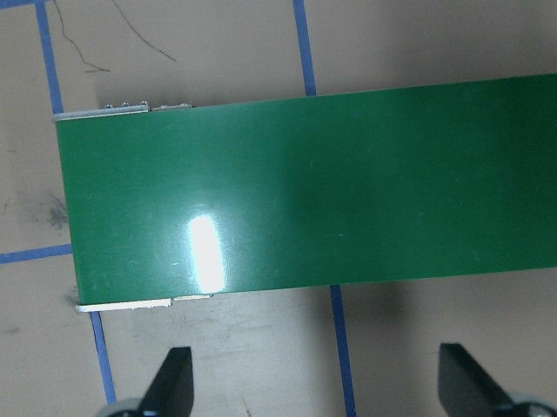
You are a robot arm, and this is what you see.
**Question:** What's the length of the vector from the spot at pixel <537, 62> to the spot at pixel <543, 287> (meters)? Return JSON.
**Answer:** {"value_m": 0.214}

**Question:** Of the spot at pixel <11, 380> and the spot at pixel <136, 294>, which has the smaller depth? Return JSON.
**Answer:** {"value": "spot at pixel <136, 294>"}

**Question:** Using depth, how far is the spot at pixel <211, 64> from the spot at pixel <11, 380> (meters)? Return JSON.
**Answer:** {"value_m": 0.383}

